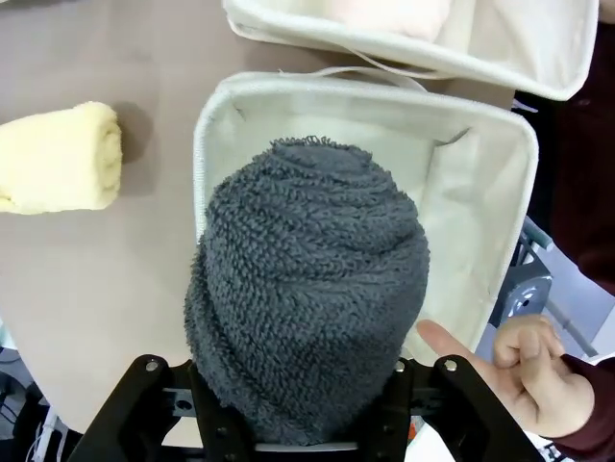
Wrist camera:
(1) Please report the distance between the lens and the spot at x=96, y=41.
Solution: Close to 8.6 in.
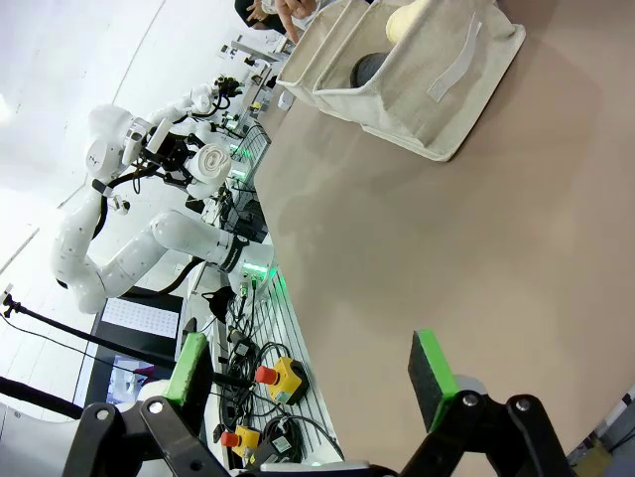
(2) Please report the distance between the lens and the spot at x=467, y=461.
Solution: Close to 9.3 in.
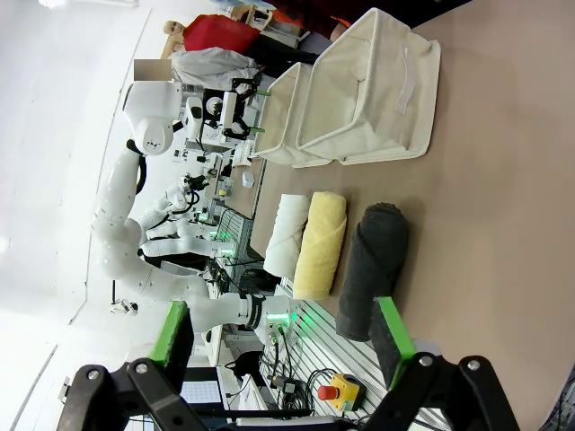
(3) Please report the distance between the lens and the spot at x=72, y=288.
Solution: Close to 164.2 in.
